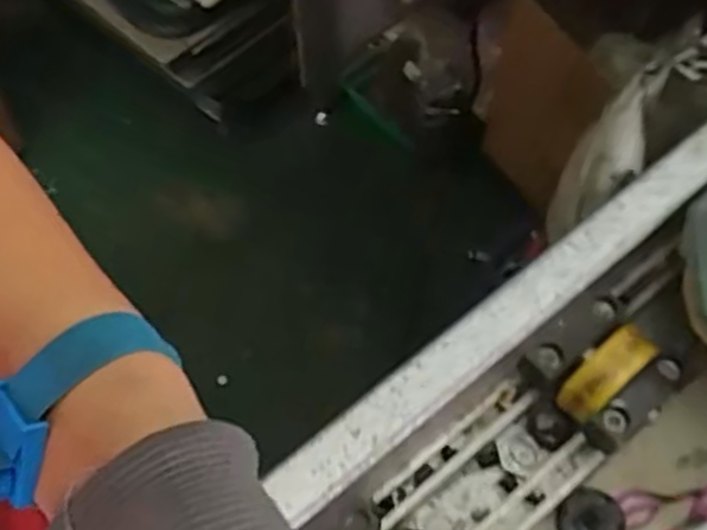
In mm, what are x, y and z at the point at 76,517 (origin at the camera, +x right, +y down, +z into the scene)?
(-68, 62, 207)

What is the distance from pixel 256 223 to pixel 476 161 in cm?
34.9

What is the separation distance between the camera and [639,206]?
14.73 inches

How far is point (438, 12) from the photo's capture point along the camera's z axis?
3.800 feet

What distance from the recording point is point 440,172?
45.50 inches

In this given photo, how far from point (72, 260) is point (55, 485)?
3.10 inches

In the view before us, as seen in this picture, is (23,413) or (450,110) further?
(450,110)

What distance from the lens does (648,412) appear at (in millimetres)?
366

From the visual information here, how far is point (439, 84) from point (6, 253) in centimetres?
95.2

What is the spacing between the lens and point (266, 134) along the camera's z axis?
49.35 inches

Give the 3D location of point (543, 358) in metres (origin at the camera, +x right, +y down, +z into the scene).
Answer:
(0.083, 0.041, 0.377)

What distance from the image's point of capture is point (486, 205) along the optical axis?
1.105 m

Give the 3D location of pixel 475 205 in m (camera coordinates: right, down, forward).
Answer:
(0.159, -0.079, 1.115)

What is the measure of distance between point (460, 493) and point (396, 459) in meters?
0.037

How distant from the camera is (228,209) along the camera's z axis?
4.204 feet

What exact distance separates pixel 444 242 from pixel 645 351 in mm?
773

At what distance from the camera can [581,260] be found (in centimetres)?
35.9

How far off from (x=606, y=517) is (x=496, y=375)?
0.251 ft

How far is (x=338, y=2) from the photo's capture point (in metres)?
1.207

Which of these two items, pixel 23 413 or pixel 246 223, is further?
pixel 246 223

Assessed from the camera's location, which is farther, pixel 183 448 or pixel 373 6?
pixel 373 6

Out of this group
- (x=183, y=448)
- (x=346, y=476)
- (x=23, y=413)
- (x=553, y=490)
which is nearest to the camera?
(x=183, y=448)

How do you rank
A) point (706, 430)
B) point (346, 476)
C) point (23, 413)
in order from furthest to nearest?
point (706, 430)
point (346, 476)
point (23, 413)
